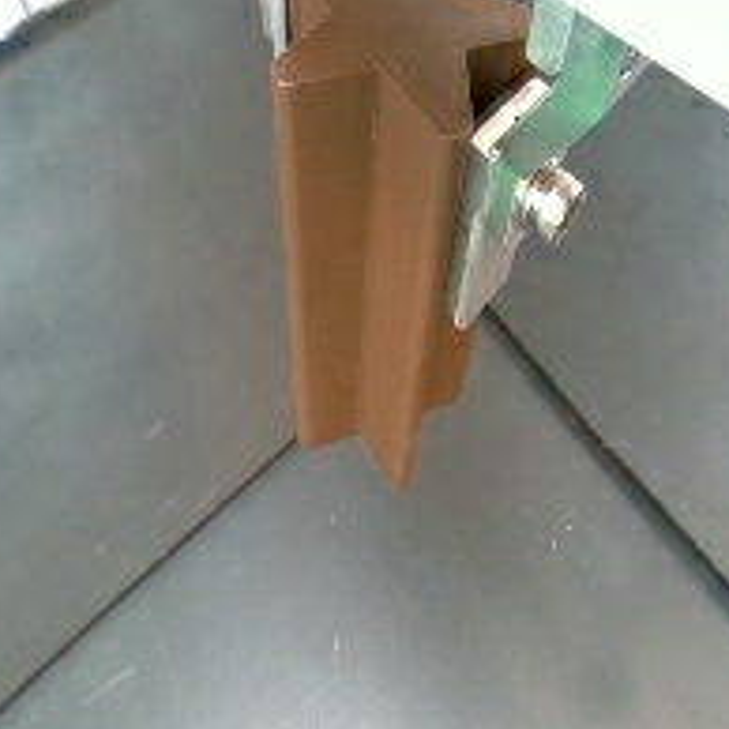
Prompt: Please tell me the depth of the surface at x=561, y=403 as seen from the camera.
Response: It's roughly 36.7 centimeters from the lens.

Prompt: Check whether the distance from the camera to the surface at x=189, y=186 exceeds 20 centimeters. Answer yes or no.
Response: Yes

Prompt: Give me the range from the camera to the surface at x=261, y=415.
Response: It's about 35.0 centimeters away.

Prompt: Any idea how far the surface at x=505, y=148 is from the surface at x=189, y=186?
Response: Estimated: 24.5 centimeters.

